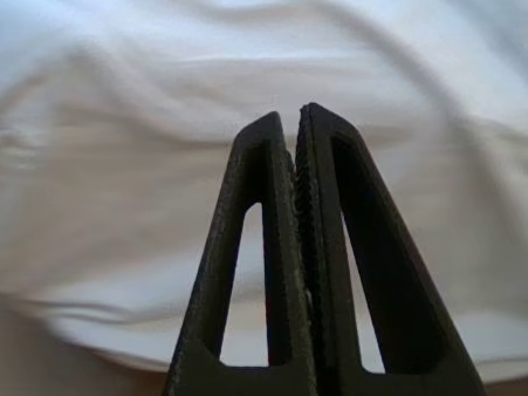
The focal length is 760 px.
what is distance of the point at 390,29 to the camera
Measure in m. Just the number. 0.480
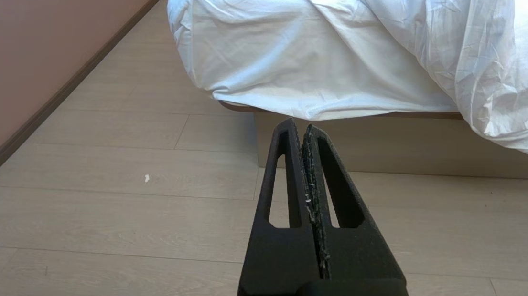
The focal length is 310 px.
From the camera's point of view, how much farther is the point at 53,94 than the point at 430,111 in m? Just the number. 0.595
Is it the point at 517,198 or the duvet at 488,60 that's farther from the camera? point at 517,198
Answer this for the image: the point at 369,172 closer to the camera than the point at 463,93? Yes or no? No.
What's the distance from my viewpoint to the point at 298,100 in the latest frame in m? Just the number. 0.719
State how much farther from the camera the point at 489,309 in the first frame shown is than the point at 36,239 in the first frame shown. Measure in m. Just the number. 0.134
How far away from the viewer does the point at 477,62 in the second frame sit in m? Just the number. 0.505
